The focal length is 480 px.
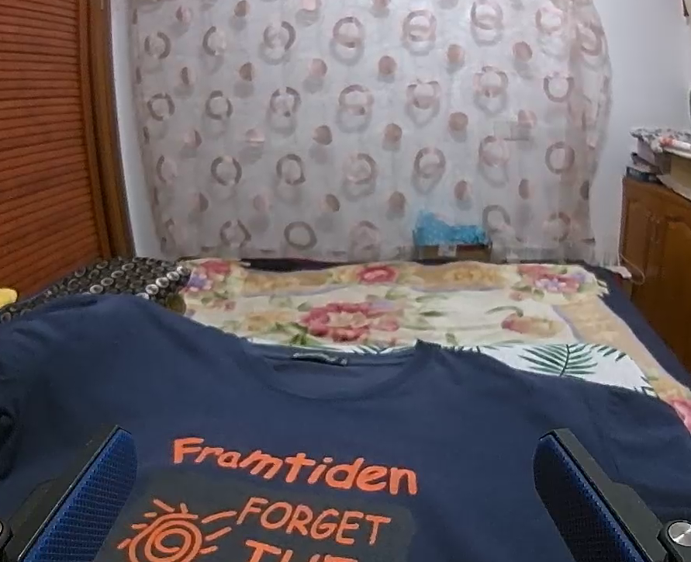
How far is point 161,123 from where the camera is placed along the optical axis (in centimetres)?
214.8

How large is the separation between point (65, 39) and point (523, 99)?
1816 millimetres

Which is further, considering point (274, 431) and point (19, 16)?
point (19, 16)

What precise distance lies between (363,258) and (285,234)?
393mm

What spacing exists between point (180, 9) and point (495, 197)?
1755mm

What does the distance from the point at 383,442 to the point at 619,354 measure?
27.8 cm

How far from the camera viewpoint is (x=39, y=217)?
1.049 metres

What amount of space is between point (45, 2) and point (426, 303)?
1.377 m

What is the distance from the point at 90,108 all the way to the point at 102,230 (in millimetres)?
384

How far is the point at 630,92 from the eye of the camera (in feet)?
6.073

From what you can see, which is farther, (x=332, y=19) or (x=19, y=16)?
(x=332, y=19)

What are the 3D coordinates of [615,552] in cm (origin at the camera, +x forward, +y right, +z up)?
(6.4, 4.8, -4.7)

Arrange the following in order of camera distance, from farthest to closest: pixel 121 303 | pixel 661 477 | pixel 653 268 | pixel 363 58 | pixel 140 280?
pixel 363 58 > pixel 653 268 > pixel 140 280 > pixel 121 303 > pixel 661 477

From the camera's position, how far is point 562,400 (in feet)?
1.192

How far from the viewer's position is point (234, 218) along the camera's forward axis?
227.5 cm

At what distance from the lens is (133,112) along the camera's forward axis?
2.140 meters

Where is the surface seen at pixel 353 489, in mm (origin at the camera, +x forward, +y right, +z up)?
(302, 6, -141)

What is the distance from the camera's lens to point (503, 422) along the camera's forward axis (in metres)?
0.357

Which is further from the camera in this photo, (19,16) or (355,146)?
(355,146)

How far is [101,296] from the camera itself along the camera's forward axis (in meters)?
0.462

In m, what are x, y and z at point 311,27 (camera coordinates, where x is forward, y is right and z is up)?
(1.949, -0.149, 1.148)

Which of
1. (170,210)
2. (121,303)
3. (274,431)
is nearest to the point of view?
(274,431)

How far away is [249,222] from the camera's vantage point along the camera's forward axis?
2.273 meters
